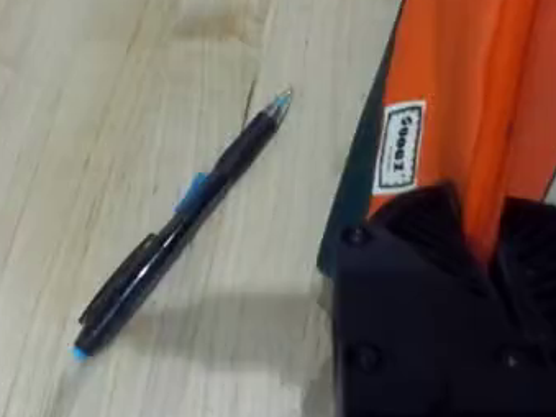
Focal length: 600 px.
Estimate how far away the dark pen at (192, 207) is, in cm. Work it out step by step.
Real size ≈ 14.4 cm
Opposite edges: (75, 351), (287, 92)
Size in pixels = √((287 − 75)² + (351 − 92)²) = 335 px
Distance from the camera = focal length × real size / size in pixels = 600 × 14.4 / 335 = 25.8 cm
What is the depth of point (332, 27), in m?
0.301
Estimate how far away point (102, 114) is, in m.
0.288
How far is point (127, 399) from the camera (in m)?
0.243
